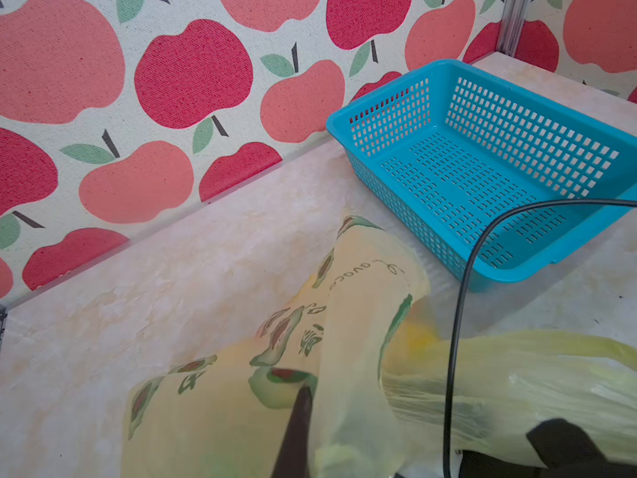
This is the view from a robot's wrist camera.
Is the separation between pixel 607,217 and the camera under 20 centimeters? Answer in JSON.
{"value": false}
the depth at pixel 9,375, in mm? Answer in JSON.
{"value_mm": 435}
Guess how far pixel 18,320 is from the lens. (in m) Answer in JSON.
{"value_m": 0.490}
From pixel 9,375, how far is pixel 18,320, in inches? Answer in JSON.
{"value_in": 3.6}
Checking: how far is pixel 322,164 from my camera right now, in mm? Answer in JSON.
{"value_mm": 580}
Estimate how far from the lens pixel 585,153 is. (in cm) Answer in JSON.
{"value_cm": 38.6}
